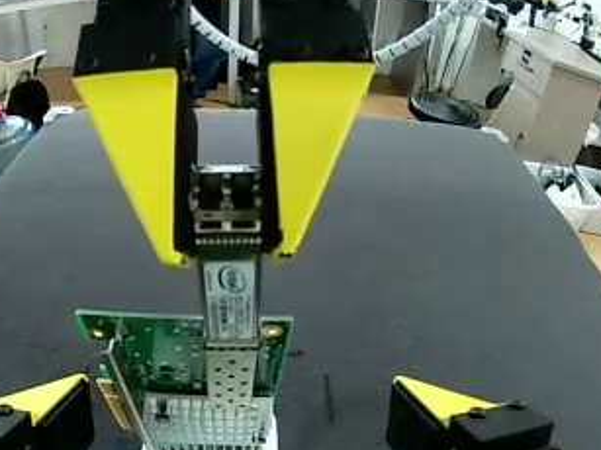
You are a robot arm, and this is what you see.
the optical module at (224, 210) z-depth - 8.8 cm.
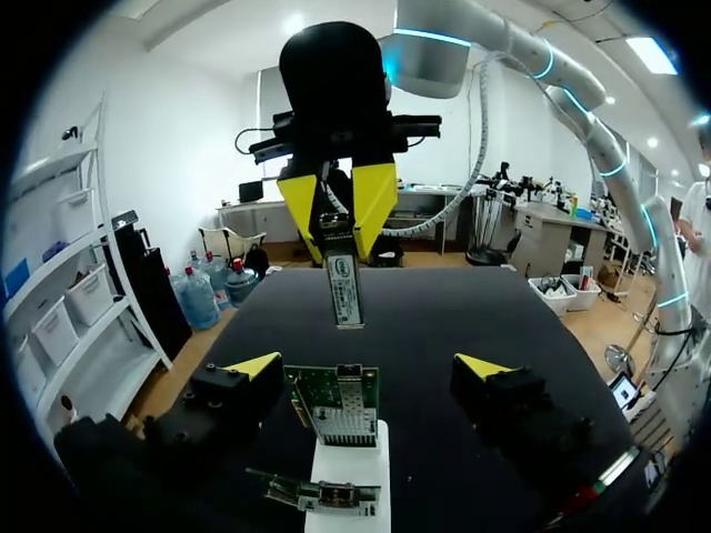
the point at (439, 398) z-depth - 26.1 cm.
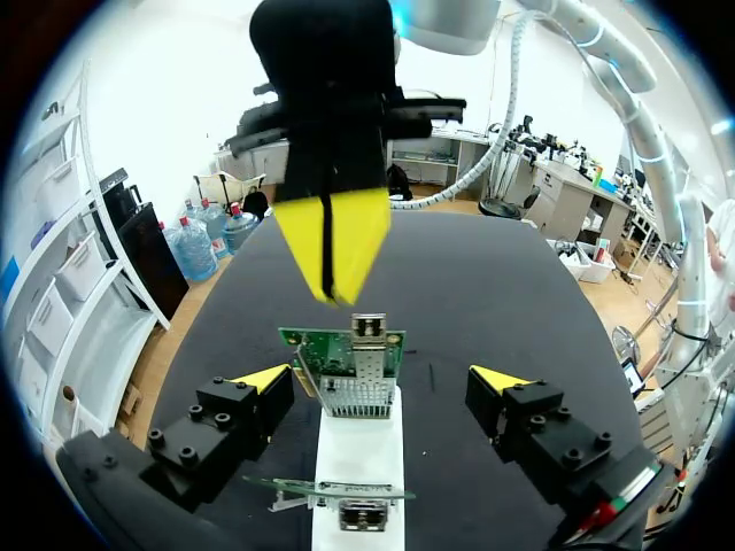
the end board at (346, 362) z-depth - 12.6 cm.
